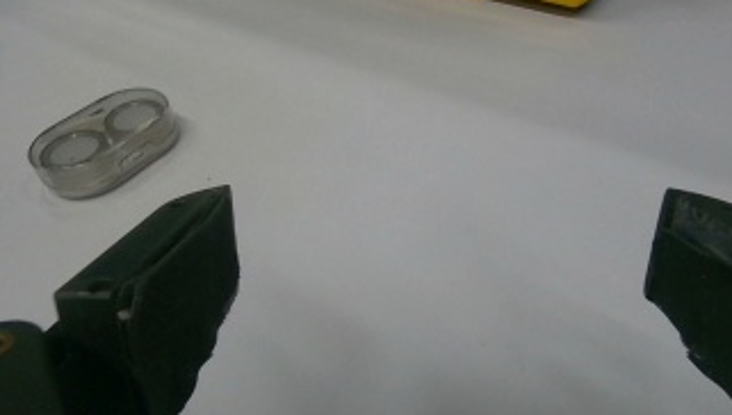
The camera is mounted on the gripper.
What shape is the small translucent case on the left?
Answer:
An elongated oval
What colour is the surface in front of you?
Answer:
White
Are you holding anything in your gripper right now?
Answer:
No, the gripper is open and there is nothing between its fingers.
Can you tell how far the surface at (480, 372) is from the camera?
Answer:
about 15.4 cm
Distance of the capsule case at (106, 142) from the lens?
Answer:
about 22.1 cm
